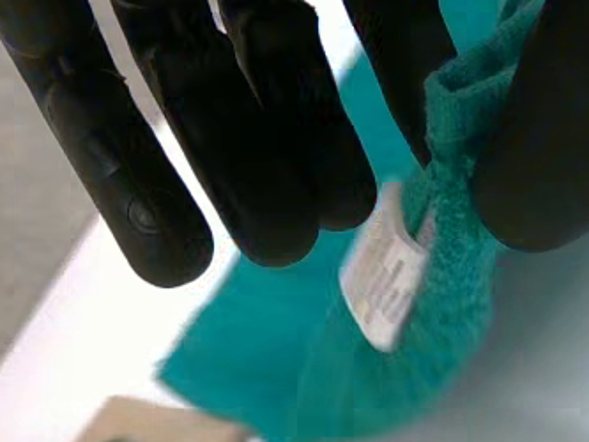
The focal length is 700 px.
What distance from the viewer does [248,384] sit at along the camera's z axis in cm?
37.3

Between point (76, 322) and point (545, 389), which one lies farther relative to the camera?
point (76, 322)

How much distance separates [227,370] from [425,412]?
144 mm

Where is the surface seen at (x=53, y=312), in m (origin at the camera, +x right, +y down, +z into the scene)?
(-0.218, 0.084, 0.648)

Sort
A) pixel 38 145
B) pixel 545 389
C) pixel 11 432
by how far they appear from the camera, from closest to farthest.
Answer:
1. pixel 545 389
2. pixel 11 432
3. pixel 38 145

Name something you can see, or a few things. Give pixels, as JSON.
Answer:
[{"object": "white label", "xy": [381, 285]}]

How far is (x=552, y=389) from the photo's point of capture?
246 millimetres

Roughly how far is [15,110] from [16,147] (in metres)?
0.03

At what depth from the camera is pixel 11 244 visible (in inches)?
26.23

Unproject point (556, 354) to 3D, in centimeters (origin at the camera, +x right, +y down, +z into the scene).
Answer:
(9.9, 5.1, 25.3)

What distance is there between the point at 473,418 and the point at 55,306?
0.48m

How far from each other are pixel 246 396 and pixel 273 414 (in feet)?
0.09

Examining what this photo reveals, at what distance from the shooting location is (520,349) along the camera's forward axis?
0.870 ft

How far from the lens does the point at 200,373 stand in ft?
1.31

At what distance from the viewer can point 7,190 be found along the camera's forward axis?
660 millimetres

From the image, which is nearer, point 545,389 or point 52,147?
point 545,389

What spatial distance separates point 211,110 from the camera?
125 mm

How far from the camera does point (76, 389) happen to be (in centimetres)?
53.7
